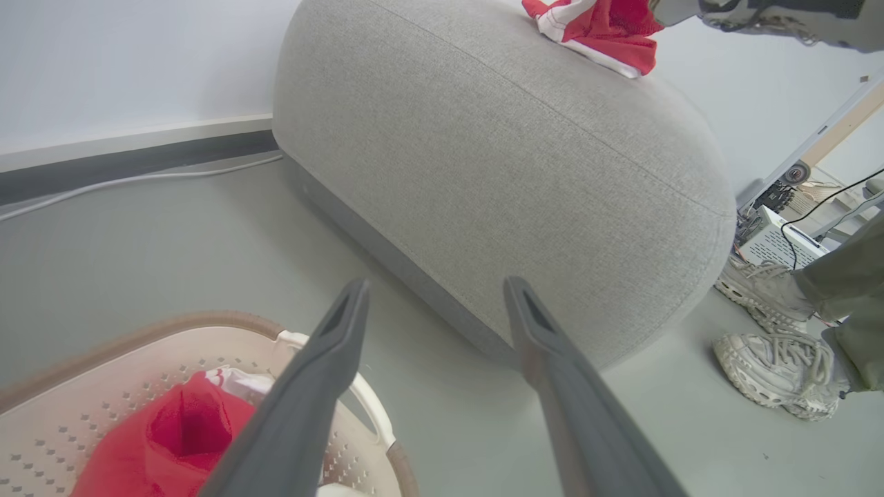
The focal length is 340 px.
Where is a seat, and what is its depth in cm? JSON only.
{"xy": [497, 173], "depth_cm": 31.5}
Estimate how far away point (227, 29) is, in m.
0.467
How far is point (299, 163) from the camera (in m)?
0.462
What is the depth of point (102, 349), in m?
0.198
